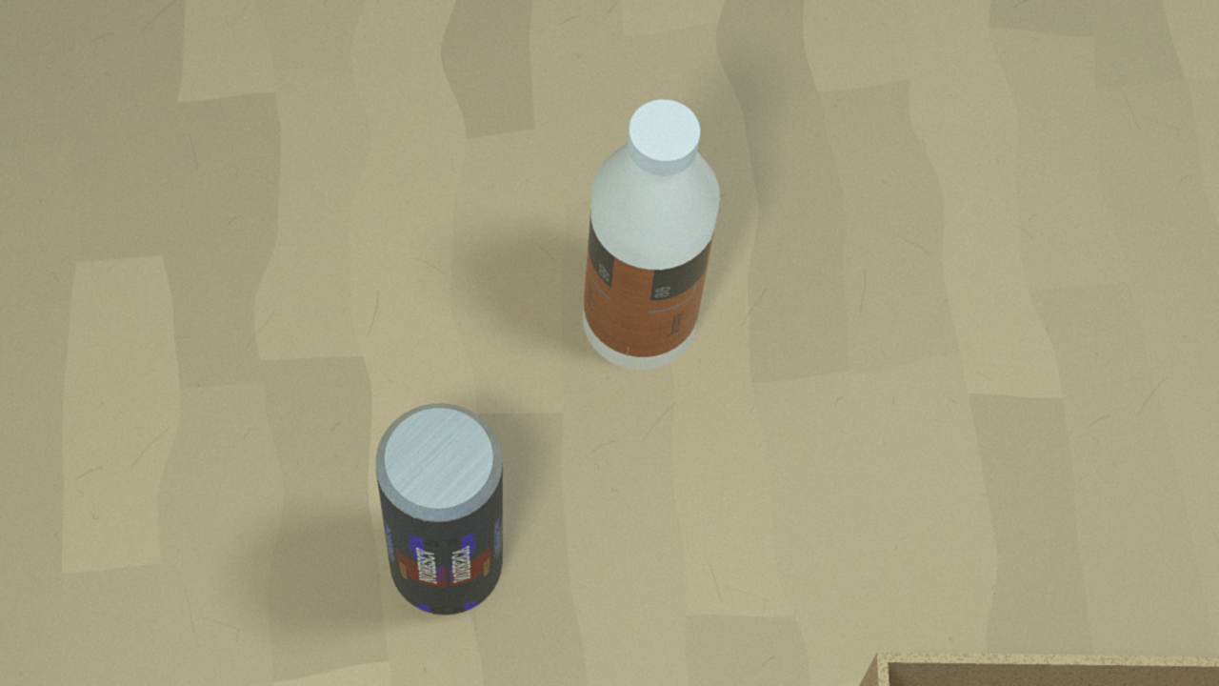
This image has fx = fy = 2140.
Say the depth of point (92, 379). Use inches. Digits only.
41.1
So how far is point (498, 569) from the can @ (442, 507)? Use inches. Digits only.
4.6
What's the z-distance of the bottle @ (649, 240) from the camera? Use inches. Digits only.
37.1
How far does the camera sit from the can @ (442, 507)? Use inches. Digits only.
34.7
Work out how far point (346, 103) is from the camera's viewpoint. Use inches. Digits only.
44.0
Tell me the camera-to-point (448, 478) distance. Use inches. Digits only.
34.9
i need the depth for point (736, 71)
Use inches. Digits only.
44.7
